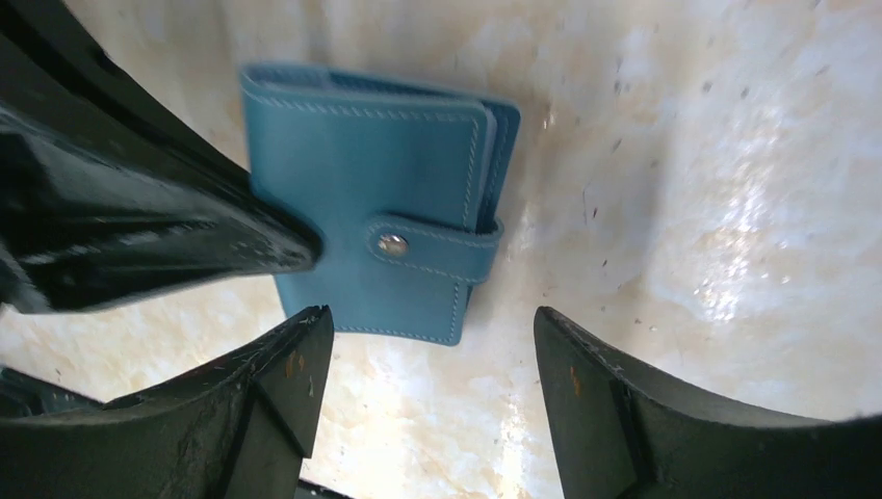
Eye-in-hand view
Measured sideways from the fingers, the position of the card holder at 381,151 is 1.4 cm to the left.
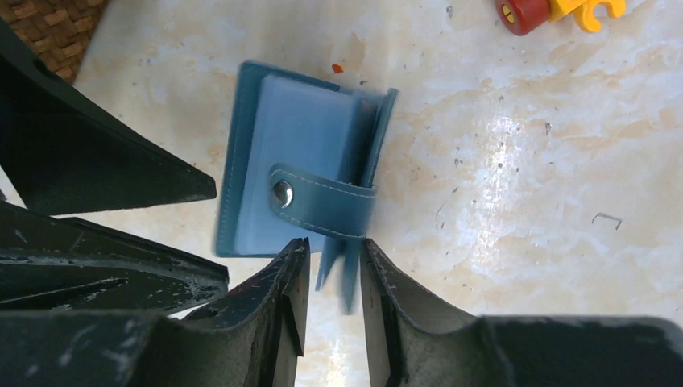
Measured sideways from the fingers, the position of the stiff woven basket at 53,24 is 16.6 cm to the left.
